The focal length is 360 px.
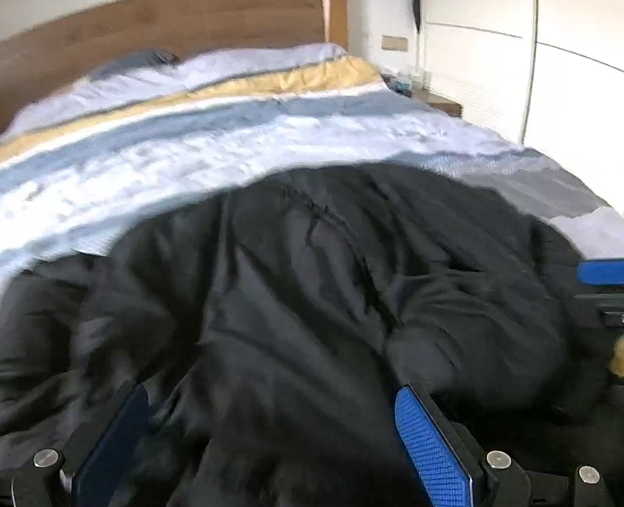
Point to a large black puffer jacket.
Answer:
(322, 300)

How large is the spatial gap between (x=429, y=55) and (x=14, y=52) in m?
2.068

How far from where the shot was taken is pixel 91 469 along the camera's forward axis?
0.057 meters

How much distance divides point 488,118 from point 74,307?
1.782 m

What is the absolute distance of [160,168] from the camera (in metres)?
0.594

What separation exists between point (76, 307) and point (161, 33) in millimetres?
1515

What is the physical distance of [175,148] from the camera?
0.681 m

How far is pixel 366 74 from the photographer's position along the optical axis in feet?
4.039

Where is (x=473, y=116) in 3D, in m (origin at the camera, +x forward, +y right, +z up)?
(1.566, 0.823, 0.698)

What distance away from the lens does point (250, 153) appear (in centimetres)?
63.8

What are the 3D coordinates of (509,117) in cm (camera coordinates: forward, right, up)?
(135.5, 90.7, 63.1)

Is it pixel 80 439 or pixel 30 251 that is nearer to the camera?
pixel 80 439

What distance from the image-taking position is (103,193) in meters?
0.521

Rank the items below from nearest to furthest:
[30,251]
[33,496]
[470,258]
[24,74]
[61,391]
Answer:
[33,496]
[61,391]
[470,258]
[30,251]
[24,74]

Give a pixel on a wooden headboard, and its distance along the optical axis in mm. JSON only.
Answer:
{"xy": [160, 29], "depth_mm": 1206}

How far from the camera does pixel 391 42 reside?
1.681m

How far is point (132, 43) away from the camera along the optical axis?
1.189m

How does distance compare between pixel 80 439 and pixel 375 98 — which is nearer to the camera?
pixel 80 439

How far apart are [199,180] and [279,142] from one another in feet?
0.689
